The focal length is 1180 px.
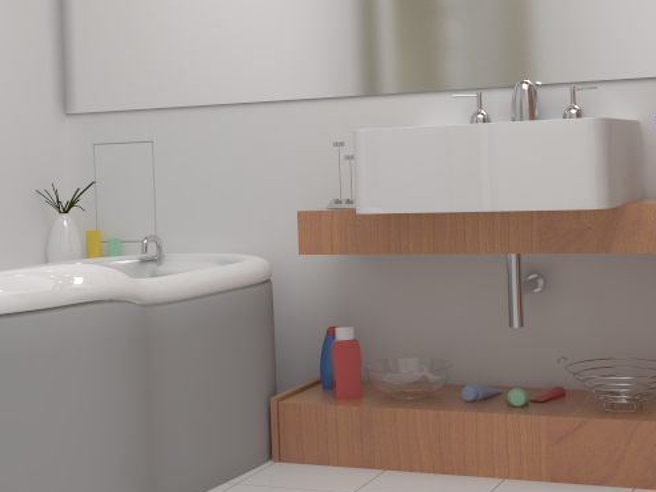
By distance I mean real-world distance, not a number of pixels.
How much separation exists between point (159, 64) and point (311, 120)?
22.8 inches

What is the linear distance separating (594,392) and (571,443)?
6.0 inches

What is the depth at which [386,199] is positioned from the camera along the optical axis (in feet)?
9.86

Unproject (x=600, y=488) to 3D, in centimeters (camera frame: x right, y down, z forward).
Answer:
(68, 60, 301)

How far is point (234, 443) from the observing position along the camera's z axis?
325 cm

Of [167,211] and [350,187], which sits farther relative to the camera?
[167,211]

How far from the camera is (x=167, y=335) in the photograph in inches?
117

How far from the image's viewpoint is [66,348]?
93.0 inches

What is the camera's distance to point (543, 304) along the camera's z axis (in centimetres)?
342

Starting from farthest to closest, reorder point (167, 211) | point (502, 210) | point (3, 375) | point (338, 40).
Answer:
point (167, 211), point (338, 40), point (502, 210), point (3, 375)

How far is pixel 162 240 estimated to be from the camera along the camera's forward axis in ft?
12.9

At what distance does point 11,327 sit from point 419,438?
1330 mm

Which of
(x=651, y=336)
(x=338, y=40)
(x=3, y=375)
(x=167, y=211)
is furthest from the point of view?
(x=167, y=211)

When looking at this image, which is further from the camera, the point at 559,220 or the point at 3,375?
the point at 559,220

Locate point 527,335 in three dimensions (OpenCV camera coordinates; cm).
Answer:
(58, 26, 345)

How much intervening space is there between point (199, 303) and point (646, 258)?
1238mm

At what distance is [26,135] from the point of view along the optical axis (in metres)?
3.85

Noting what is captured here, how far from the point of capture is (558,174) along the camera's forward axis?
2821mm

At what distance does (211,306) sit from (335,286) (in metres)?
0.63

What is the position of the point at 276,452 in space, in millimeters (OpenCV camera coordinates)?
(-145, 581, 3407)

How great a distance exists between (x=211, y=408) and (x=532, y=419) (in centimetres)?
84

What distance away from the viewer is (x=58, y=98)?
13.1 feet

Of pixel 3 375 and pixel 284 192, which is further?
pixel 284 192
